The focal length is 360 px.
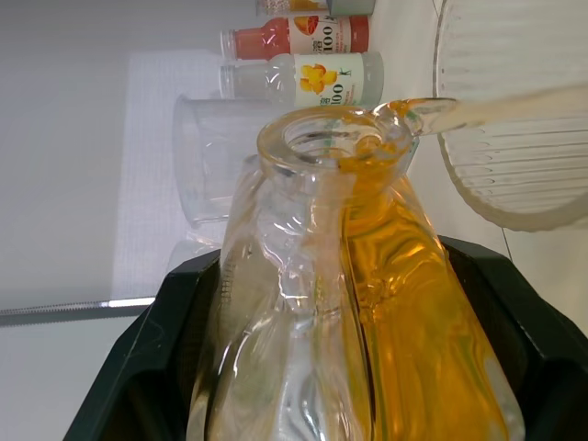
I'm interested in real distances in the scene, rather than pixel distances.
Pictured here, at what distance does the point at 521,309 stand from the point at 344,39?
1.569 ft

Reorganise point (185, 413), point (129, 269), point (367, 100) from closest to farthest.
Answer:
1. point (185, 413)
2. point (367, 100)
3. point (129, 269)

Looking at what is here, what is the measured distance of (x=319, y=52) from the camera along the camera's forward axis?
0.479 m

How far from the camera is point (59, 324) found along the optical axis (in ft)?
1.951

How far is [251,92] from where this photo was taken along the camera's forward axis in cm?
44.3

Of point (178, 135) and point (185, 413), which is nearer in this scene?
point (185, 413)

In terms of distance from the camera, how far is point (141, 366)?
0.058 m

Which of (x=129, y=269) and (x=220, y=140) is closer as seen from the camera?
(x=220, y=140)

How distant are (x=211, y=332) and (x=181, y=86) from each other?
687mm

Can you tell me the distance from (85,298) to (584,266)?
2.157 feet

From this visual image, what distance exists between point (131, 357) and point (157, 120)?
0.670m

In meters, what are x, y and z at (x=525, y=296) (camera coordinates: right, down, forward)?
(0.043, 0.014, 0.066)

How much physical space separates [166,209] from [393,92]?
42.5 centimetres

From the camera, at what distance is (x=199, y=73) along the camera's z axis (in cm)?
68.4

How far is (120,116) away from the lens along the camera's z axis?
646 millimetres

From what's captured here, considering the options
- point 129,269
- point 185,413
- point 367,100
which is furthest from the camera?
point 129,269

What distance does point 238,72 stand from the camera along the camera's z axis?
0.441 m

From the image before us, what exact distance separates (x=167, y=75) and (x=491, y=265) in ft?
2.338

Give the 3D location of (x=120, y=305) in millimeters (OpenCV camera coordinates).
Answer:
(-285, 144, 597)

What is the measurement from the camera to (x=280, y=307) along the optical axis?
70 millimetres

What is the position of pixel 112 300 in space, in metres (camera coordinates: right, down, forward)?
(-0.300, 0.136, 0.597)

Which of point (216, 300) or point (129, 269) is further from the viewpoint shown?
point (129, 269)

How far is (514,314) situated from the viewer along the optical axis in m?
0.062
